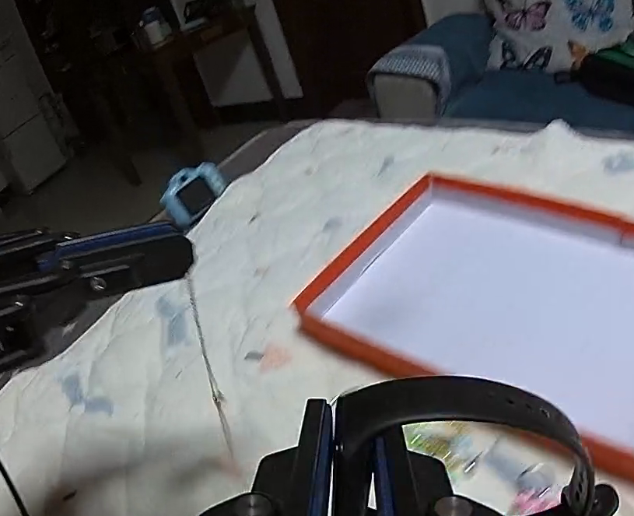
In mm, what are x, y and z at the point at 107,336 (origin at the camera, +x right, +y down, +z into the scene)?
(-208, 75, 437)

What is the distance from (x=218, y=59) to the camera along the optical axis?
2.881 meters

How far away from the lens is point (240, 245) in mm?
489

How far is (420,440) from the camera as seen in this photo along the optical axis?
0.257 m

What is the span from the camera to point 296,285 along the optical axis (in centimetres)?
40.7

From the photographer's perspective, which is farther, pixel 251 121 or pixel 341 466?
pixel 251 121

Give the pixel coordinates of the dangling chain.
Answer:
[206, 349]

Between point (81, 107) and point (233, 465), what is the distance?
4583mm

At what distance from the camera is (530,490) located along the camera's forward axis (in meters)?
0.212

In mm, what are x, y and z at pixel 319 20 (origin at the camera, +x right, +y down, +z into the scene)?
(-4, -1305, 2400)

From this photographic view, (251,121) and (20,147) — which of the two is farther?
(20,147)

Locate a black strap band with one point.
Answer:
[463, 400]

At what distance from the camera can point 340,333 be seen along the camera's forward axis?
309mm

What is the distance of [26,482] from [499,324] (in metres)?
0.393

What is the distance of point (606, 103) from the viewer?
1236 mm

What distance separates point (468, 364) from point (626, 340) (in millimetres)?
108

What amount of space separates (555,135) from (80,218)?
2975 mm

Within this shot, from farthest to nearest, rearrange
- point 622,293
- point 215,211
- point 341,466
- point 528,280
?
1. point 215,211
2. point 528,280
3. point 622,293
4. point 341,466

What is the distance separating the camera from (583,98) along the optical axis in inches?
51.04
